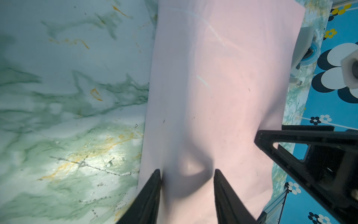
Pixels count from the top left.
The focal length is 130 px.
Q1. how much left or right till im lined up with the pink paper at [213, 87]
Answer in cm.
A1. Relative to the jaws, the side-to-side position of the pink paper at [213, 87] is 1.8 cm to the right.

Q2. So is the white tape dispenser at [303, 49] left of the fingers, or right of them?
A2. In this image, the white tape dispenser at [303, 49] sits on the gripper's right.

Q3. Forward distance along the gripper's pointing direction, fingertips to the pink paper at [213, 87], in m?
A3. The approach depth from the fingertips to the pink paper at [213, 87] is about 0.015 m.

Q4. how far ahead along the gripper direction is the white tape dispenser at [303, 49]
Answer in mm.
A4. The forward offset of the white tape dispenser at [303, 49] from the gripper's fingertips along the approach axis is 210 mm.

